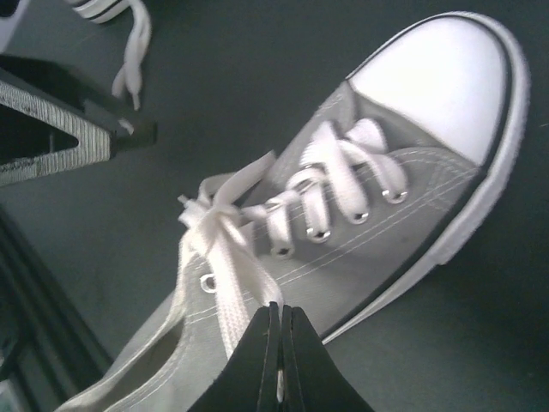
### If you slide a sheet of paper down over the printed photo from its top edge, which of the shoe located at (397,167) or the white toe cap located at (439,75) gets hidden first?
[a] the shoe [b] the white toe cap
[b] the white toe cap

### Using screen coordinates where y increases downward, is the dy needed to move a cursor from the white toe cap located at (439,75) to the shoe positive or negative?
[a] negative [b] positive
[b] positive

